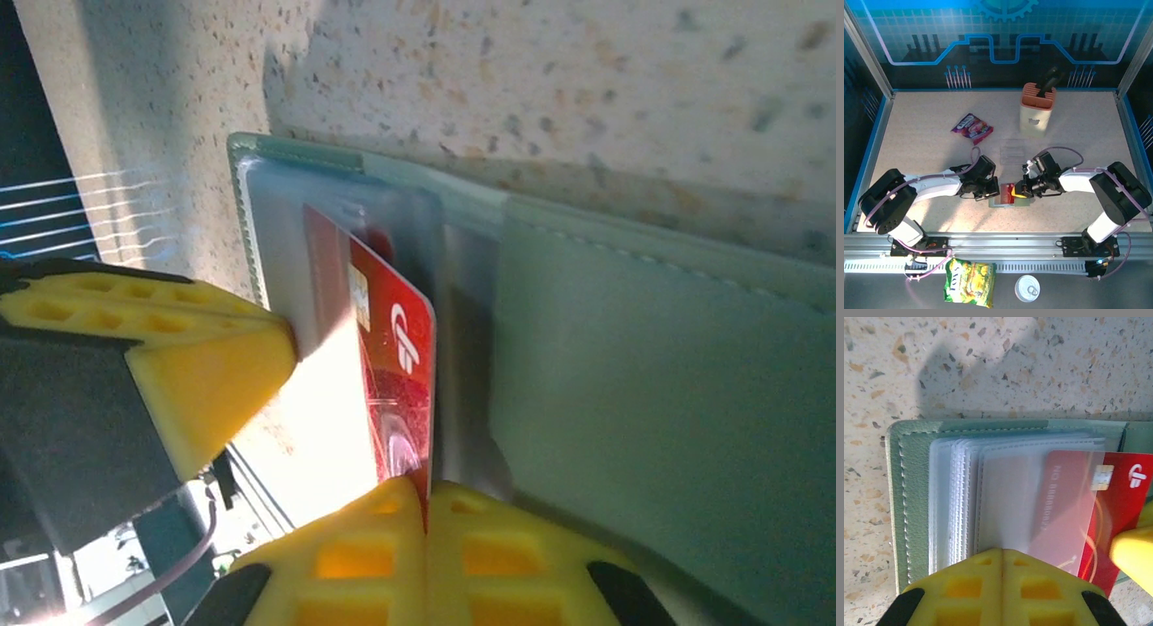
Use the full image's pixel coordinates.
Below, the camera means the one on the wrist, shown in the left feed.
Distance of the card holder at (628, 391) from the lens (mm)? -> Approximately 72 millimeters.
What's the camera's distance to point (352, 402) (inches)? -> 5.7 inches.
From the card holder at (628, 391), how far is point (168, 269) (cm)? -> Looks like 29.0 centimeters.
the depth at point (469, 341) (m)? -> It's about 0.095 meters away.
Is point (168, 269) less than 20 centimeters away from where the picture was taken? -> No.
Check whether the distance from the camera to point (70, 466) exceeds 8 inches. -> No.
